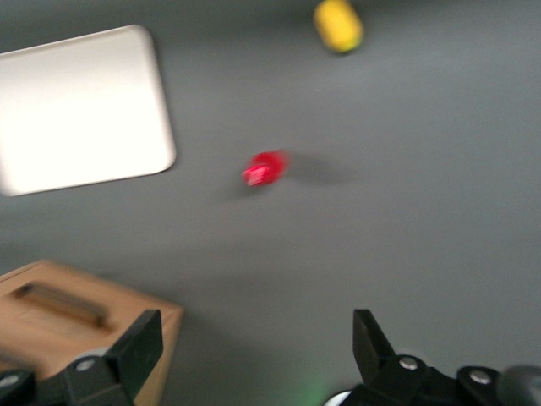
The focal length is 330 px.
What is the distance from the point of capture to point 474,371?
0.295ft

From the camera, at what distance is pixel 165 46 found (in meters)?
0.591

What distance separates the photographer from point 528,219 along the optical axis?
58.8 centimetres

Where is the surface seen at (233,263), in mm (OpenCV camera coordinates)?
(-83, 123, 666)

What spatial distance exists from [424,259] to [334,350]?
0.268 meters

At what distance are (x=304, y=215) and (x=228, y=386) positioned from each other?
0.436 meters

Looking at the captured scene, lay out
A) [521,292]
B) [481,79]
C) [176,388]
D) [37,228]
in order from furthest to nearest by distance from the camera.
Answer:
[176,388]
[37,228]
[521,292]
[481,79]

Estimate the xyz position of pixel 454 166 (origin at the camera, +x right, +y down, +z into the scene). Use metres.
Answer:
(0.324, -0.067, 0.582)

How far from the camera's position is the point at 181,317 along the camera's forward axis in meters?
0.705

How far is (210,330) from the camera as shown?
2.313 feet

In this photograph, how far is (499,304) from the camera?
24.68 inches

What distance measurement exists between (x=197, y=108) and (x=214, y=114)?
34mm

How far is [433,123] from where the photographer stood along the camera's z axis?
0.571 m

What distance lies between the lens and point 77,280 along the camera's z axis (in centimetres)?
68.7

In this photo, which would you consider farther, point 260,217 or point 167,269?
point 167,269

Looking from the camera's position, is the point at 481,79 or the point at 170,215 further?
the point at 170,215

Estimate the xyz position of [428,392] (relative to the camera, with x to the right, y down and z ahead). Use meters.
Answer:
(0.042, 0.052, 0.088)

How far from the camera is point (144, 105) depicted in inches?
24.25

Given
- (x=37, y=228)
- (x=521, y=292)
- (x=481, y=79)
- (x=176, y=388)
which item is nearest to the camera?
(x=481, y=79)

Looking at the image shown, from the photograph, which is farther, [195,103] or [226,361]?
[226,361]

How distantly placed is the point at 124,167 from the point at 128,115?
0.101m

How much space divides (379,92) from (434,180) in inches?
7.40

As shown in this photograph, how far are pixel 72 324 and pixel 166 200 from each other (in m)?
0.272
